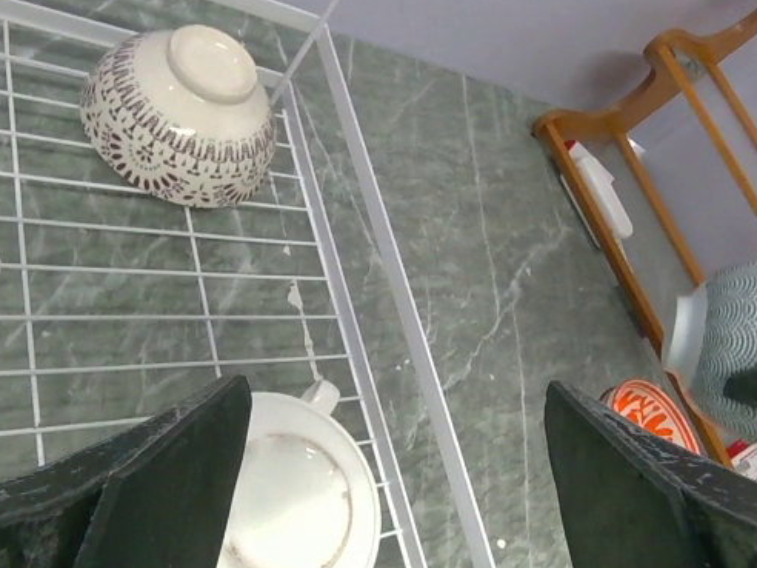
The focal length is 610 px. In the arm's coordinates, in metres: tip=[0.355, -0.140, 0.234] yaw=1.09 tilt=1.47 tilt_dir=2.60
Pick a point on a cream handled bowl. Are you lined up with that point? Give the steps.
Cream handled bowl: at (288, 534)
Going straight down, the gripper lands at: (168, 550)
Error right in the image ≈ 0.024 m
Error up in the image ≈ -0.008 m, ignoring height (the point only appears above the landing spot because of the viewpoint)
Image right, in the arm's axes = (cos(yaw), sin(yaw)) = (cos(1.09), sin(1.09)) = (0.462, 0.887)
Image up, in the arm's axes = (-sin(yaw), cos(yaw)) = (-0.887, 0.462)
Move = error right × image right + error up × image up = 0.024 × (0.462, 0.887) + (-0.008) × (-0.887, 0.462) = (0.018, 0.018) m
New position = tip + move = (0.355, -0.140) + (0.018, 0.018) = (0.373, -0.122) m
Distance to move = √(0.018² + 0.018²) = 0.025 m
Lined up (within 0.02 m)? 0.025 ≥ 0.02, so no
